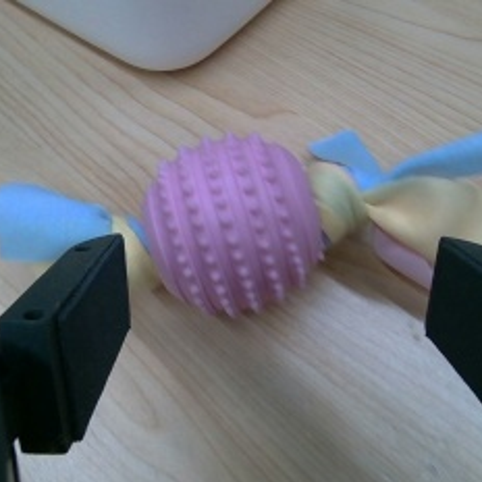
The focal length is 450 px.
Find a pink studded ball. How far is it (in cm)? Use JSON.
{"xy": [229, 210], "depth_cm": 12.2}
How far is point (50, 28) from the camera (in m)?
0.233
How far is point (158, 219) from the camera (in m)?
0.127
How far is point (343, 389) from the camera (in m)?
0.150
